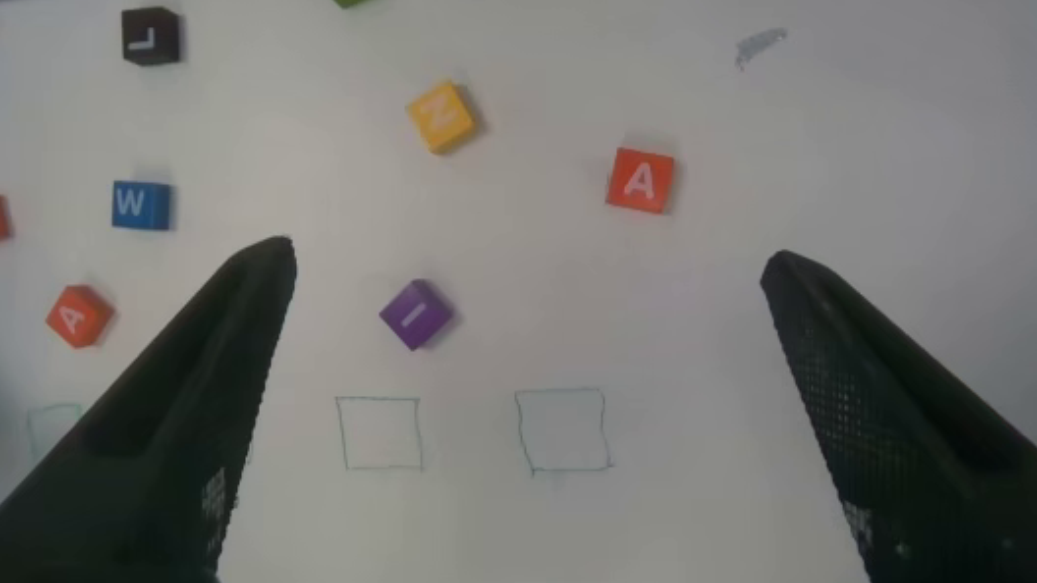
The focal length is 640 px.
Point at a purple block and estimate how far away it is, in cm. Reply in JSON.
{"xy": [415, 315], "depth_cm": 36.3}
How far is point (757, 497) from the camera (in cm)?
34.8
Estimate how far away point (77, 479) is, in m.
0.077
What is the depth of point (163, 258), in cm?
41.0
